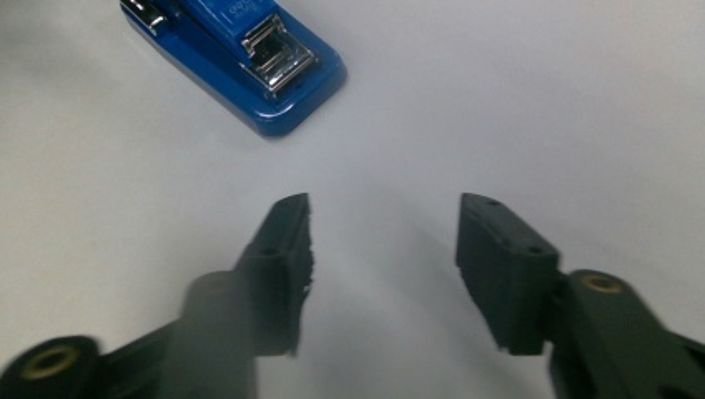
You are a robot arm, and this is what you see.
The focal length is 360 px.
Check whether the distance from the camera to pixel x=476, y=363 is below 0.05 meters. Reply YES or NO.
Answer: NO.
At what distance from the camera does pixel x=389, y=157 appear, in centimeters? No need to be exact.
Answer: 15 centimeters.
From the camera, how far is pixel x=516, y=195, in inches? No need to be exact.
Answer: 5 inches.
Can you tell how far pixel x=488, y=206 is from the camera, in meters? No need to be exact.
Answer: 0.09 meters.
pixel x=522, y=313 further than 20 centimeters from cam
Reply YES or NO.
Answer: NO.
